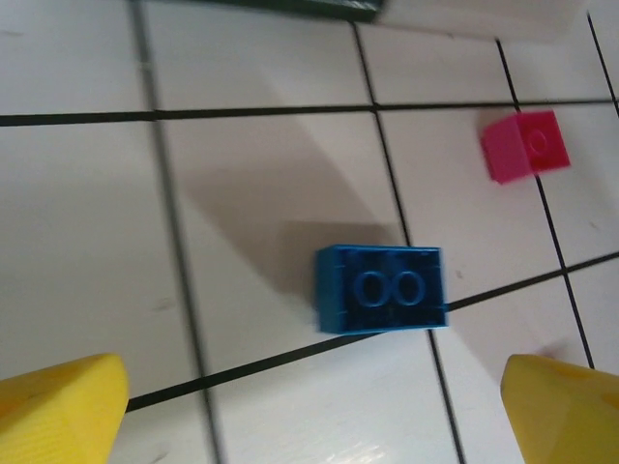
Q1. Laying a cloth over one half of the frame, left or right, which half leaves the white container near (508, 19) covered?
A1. Right.

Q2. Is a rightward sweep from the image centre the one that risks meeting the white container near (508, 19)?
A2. Yes.

